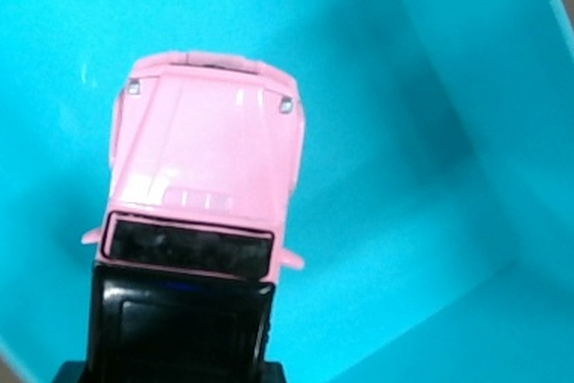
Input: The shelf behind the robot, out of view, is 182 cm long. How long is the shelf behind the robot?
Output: 182 cm
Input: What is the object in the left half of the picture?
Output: A pink and black toy jeep
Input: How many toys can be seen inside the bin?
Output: One
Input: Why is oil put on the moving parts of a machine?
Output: Oil reduces friction, so the parts move smoothly and wear out more slowly.
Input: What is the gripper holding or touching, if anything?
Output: It seems to be gripping the toy car
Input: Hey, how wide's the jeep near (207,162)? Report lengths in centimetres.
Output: 4.7
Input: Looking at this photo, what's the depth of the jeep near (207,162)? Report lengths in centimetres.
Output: 14.4
